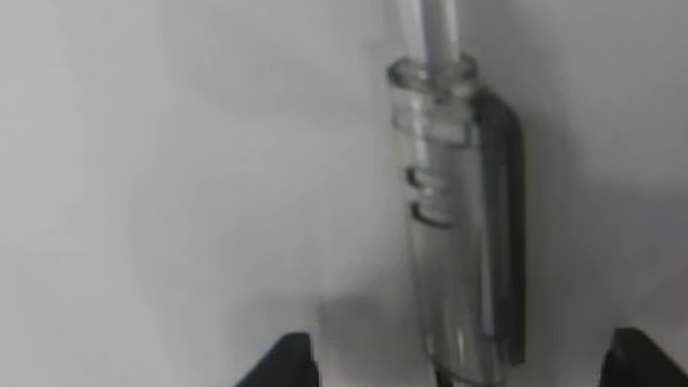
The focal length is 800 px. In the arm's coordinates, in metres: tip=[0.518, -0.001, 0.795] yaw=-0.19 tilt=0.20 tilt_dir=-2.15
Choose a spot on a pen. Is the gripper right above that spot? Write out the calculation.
Pen: pixel (464, 365)
Where the gripper would land: (456, 355)
Error right in the image ≈ 0.001 m
Error up in the image ≈ 0.006 m
Image right, in the arm's axes = (cos(yaw), sin(yaw)) = (cos(-0.19), sin(-0.19)) = (0.982, -0.189)
Image up, in the arm's axes = (-sin(yaw), cos(yaw)) = (0.189, 0.982)
Move = error right × image right + error up × image up = 0.001 × (0.982, -0.189) + 0.006 × (0.189, 0.982) = (0.002, 0.006) m
Goal = tip + move = (0.518, -0.001) + (0.002, 0.006) = (0.520, 0.005) m
Length of the move = √(0.002² + 0.006²) = 0.006 m
Lined up (within 0.02 m)? 0.006 < 0.02, so yes
